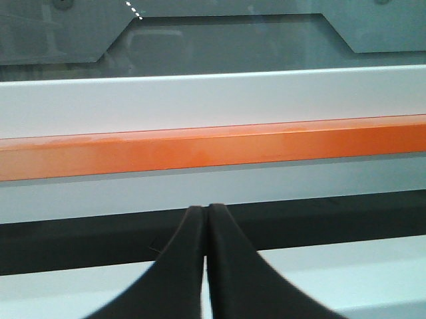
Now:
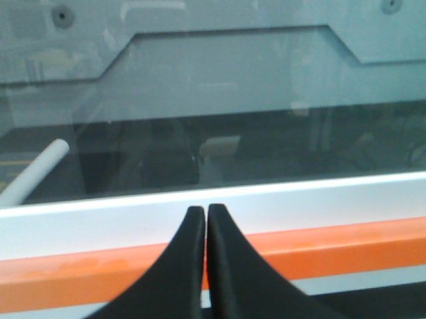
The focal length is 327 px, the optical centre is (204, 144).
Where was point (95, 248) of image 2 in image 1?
[89, 132]
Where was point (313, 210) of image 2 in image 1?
[306, 100]
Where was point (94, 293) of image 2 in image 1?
[87, 166]
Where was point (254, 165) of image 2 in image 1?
hidden
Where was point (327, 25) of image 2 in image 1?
[320, 13]
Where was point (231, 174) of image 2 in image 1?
hidden
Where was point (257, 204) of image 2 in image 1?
[251, 90]
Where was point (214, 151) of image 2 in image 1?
hidden
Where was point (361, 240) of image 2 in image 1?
[354, 126]
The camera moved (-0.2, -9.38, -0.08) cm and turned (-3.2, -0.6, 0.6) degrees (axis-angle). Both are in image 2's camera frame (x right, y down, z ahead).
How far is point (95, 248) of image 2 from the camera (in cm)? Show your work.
In image 1: (89, 132)
Lens distortion: small
Without the rotation = (89, 132) rotated by (3.2, 0.6, -0.6) degrees = (92, 115)
Disparity in y = 115 − 248 = -133 px
Pixels from centre = 115 − 144 = -29 px
Depth = (focal length × move down − pixels from centre × move ahead) ÷ disparity = (327 × (-9.38) − (-29) × (-0.08)) ÷ (-133) = (-3067.26 − 2.32) ÷ (-133) = -3069.58 ÷ (-133) = 23.1 cm
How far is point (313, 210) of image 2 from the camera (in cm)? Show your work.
In image 1: (306, 100)
Lens distortion: small
Without the rotation = (306, 100) rotated by (3.2, 0.6, -0.6) degrees = (310, 80)
Disparity in y = 80 − 210 = -130 px
Pixels from centre = 80 − 144 = -64 px
Depth = (focal length × move down − pixels from centre × move ahead) ÷ disparity = (327 × (-9.38) − (-64) × (-0.08)) ÷ (-130) = (-3067.26 − 5.12) ÷ (-130) = -3072.38 ÷ (-130) = 23.6 cm
